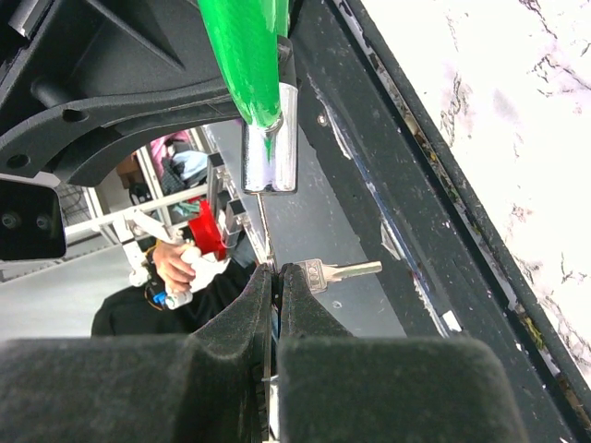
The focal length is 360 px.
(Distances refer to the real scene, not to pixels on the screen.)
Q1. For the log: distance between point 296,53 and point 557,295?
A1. about 286 millimeters

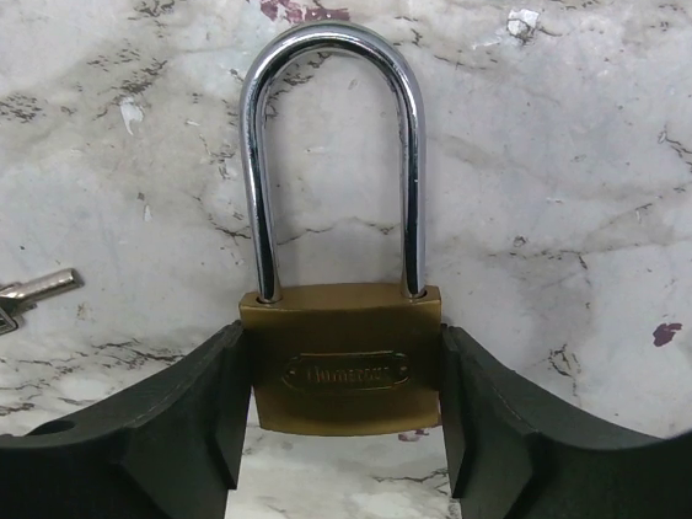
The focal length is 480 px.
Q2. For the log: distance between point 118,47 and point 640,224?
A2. about 148 millimeters

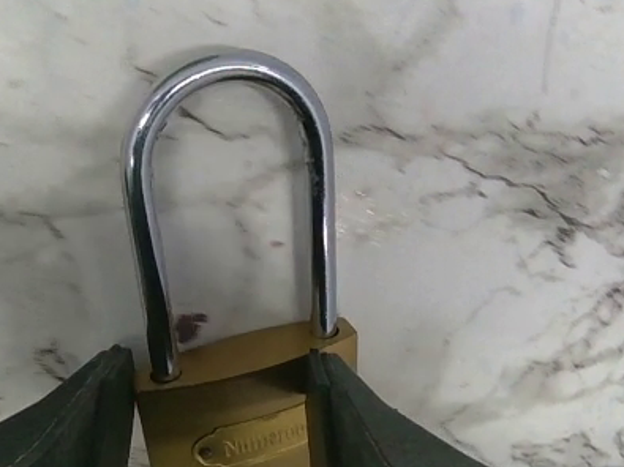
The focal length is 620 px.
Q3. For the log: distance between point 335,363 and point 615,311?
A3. about 107 millimeters

